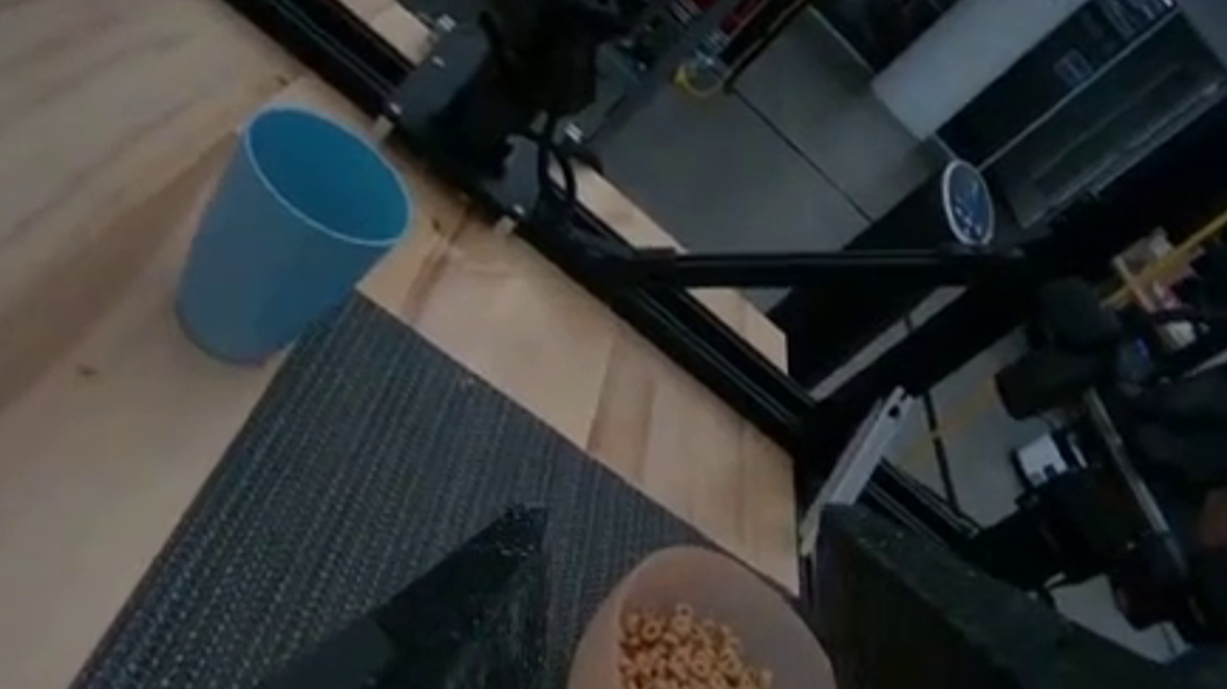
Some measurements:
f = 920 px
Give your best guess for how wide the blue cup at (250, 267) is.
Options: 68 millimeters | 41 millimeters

68 millimeters

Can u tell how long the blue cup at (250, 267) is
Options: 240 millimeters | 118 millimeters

118 millimeters

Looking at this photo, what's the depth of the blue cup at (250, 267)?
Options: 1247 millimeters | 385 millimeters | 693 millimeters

385 millimeters

